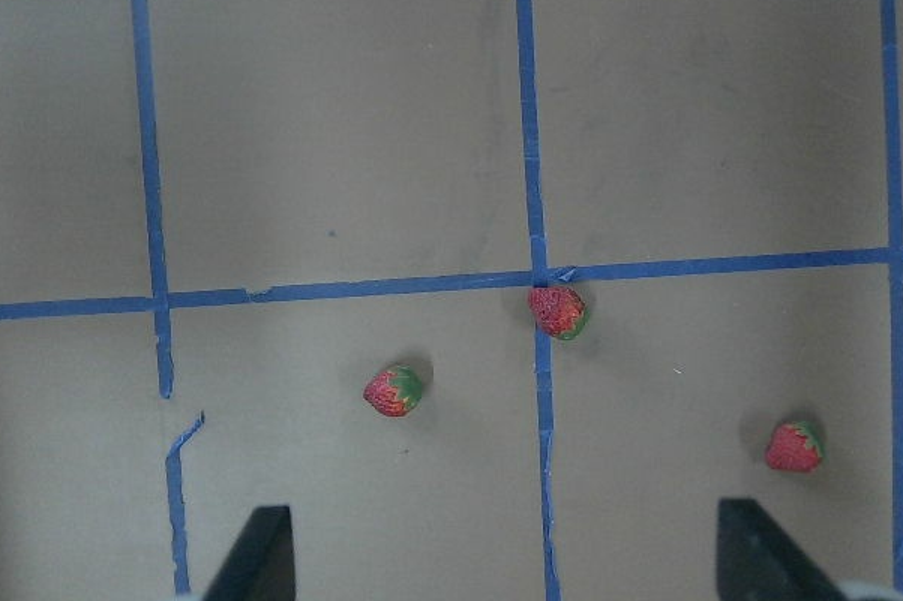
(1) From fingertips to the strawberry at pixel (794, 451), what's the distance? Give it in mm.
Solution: ~346 mm.
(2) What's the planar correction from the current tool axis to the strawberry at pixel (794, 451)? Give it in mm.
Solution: Right 201 mm / down 86 mm.
